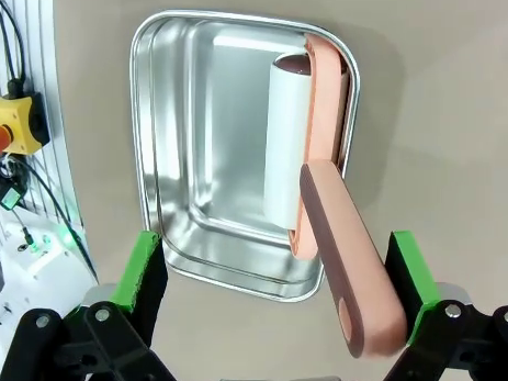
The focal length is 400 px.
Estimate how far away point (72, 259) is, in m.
0.607
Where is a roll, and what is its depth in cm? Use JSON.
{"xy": [291, 80], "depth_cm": 20.5}
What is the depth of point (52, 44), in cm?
46.4
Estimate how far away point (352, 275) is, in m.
0.135
